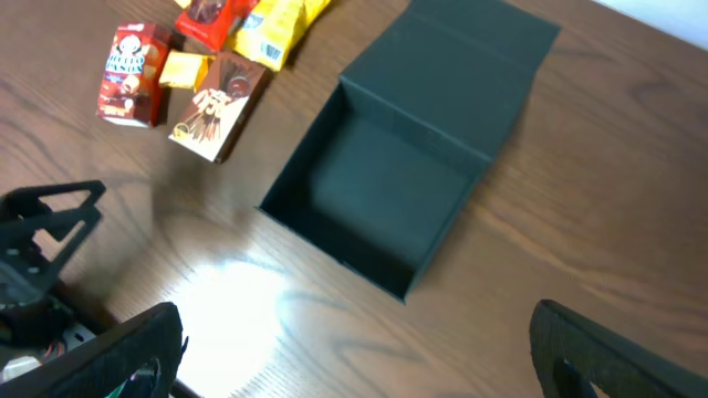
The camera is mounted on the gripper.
I need the length of the red snack packet at (131,92). I need it in mm. Tell me briefly. I'd put the red snack packet at (131,92) at 144 mm.
I'm wondering how far the red snack packet at (131,92) is from the yellow packet at (279,21). I need it in mm. Tell me briefly. About 224 mm, straight-line.
Checking: how far is the red snack packet at (131,92) from my camera right now (mm)? Tell me briefly. Maybe 486 mm.
Say the depth of the yellow packet at (279,21). I need it in mm. Tell me briefly. Depth: 492 mm.
